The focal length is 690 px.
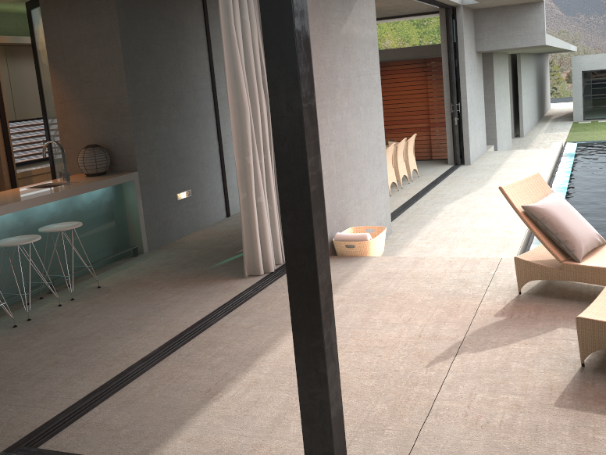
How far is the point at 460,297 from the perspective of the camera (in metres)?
5.27

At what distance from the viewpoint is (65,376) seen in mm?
4497

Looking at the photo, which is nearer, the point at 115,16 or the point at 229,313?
the point at 229,313

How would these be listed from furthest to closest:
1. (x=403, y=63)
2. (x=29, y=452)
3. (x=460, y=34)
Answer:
1. (x=403, y=63)
2. (x=460, y=34)
3. (x=29, y=452)

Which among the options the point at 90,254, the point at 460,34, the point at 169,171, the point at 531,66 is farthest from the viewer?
the point at 531,66

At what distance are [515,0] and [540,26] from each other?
121cm

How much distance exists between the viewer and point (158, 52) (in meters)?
7.89

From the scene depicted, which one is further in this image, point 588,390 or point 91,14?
point 91,14

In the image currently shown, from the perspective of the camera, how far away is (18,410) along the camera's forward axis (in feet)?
13.4

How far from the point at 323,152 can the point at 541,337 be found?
3069 mm

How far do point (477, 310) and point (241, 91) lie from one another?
2743mm

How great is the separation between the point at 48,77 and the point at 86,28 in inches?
47.2

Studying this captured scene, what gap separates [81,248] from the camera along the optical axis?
23.0ft

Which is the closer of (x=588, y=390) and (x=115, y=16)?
(x=588, y=390)

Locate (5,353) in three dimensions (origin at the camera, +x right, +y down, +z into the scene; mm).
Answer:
(-2099, 885, 5015)

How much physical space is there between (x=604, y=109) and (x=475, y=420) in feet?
93.8

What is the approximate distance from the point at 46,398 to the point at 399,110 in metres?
16.2

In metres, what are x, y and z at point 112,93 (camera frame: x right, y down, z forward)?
(-2.06, -1.45, 7.46)

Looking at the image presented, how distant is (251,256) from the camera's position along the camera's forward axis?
632cm

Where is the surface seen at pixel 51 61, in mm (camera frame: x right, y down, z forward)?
(-2788, -1842, 7680)

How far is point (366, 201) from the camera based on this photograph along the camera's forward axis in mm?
7956

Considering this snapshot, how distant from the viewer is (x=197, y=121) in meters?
8.64

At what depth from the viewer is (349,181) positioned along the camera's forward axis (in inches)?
292
